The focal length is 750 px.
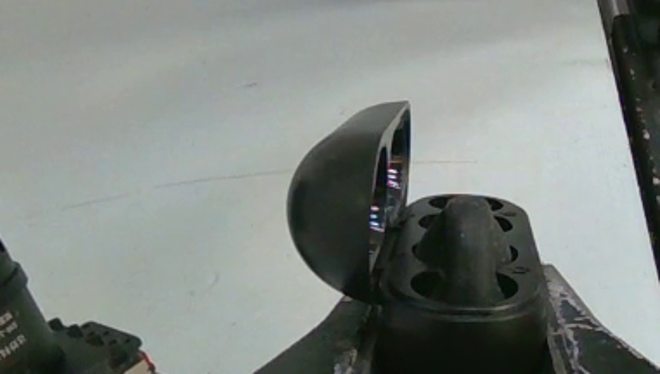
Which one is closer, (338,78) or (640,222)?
(640,222)

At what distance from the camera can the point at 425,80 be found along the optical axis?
474mm

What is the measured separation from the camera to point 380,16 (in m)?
0.505

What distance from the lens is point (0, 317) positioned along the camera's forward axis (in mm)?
281

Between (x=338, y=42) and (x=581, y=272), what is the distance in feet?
0.720

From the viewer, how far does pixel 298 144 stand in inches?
18.18

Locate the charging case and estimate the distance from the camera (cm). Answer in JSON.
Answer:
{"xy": [458, 369], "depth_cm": 11.0}

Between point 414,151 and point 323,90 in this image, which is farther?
point 323,90

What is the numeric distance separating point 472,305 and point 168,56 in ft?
1.411

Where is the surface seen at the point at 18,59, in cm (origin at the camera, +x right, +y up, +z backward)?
(-19.5, 8.2, -52.4)

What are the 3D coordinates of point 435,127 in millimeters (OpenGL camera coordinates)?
(66, 37, -454)

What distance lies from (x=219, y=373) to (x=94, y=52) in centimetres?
23.9

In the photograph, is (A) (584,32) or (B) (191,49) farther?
(B) (191,49)

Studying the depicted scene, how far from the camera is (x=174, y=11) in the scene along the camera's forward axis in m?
0.530

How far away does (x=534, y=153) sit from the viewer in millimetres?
436

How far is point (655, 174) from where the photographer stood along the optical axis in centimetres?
41.3

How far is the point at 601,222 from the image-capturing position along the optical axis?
0.406 m
